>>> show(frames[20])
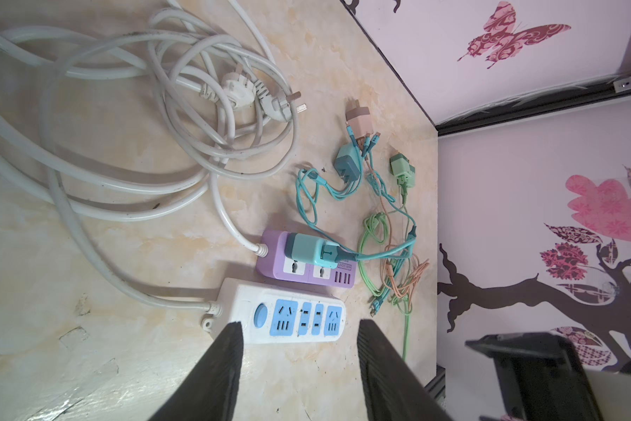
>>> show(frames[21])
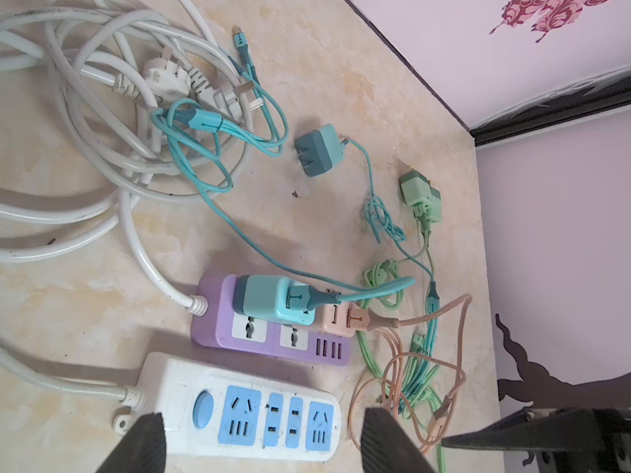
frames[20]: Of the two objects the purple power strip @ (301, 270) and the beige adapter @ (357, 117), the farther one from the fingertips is the beige adapter.
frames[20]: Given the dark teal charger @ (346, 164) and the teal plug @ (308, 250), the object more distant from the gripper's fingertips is the dark teal charger.
